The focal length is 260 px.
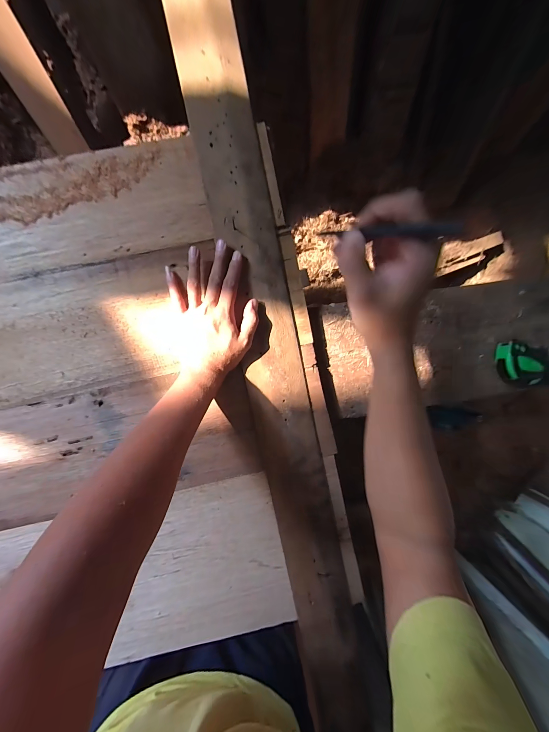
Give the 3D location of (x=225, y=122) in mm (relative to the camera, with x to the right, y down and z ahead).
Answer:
(-70, -351, 376)

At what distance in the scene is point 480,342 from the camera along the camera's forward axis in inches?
17.96

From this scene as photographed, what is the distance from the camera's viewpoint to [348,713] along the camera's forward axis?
457 mm

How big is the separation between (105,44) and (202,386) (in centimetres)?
58.7

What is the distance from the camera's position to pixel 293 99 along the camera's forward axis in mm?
582

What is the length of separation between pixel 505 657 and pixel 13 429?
1749 mm

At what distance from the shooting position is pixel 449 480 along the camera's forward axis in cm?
134.5

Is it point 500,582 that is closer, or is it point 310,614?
point 310,614

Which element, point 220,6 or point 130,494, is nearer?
point 130,494

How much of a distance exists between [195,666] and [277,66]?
3.725 ft

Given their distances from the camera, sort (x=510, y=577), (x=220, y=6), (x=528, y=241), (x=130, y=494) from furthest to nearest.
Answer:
(x=510, y=577) → (x=528, y=241) → (x=220, y=6) → (x=130, y=494)

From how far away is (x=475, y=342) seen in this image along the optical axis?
1.488 ft

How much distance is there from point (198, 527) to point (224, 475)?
9.9cm

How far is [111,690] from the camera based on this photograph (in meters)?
0.42

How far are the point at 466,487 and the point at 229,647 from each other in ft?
4.41

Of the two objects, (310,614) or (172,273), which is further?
(310,614)

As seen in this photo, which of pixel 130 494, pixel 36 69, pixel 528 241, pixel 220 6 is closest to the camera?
pixel 130 494

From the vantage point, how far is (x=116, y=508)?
0.21 m

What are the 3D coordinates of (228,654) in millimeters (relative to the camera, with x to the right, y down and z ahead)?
(-82, 514, 466)

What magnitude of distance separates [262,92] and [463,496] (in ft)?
5.84

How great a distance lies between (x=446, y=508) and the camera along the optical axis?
0.30m

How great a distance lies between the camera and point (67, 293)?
0.40m

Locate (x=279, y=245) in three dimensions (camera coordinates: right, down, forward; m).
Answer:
(0.008, -0.190, 0.411)
